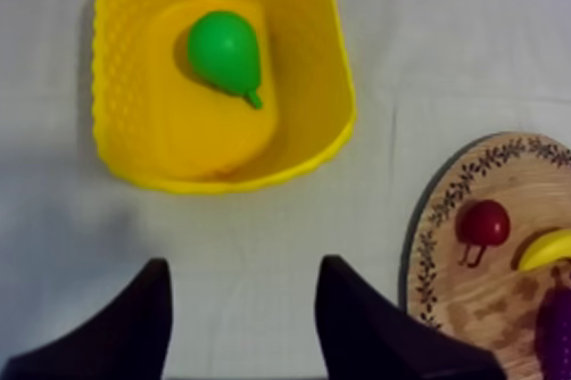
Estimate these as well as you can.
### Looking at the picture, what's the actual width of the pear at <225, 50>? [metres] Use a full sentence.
The physical width of the pear at <225, 50> comes out to 0.07 m.

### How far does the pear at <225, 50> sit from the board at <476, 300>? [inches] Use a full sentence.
The vector from the board at <476, 300> to the pear at <225, 50> has a length of 14 in.

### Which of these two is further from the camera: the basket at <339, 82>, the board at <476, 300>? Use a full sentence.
Seen from the camera, of the basket at <339, 82> and the board at <476, 300> the further one is the board.

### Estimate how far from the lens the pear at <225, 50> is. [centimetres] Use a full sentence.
Relative to the camera, the pear at <225, 50> sits at a depth of 37 cm.

